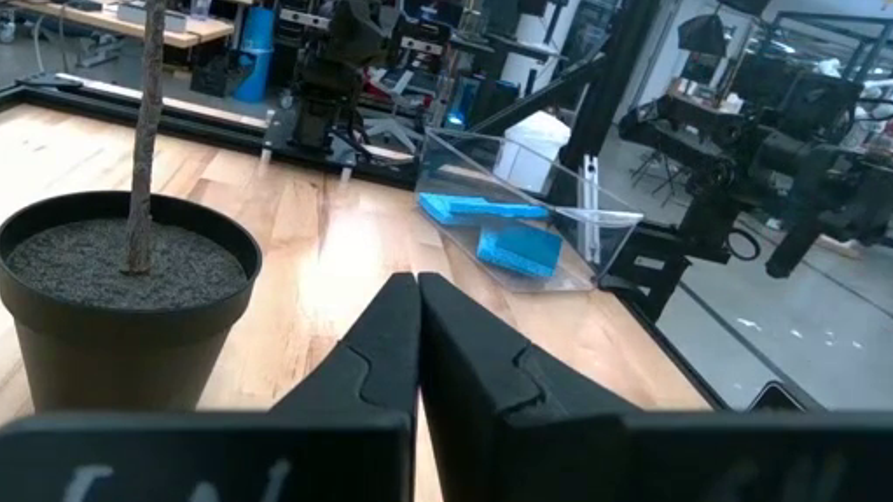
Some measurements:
Which of the two, the blue sponge at (521,249) or the plant pot, is further from the camera?
Options: the plant pot | the blue sponge
the blue sponge
How far is the plant pot at (109,357) located from the blue sponge at (521,249)?
Options: 18.1 in | 9.5 in
18.1 in
How big is the blue sponge at (521,249) along its longest side?
Options: 6.4 in | 3.3 in
3.3 in
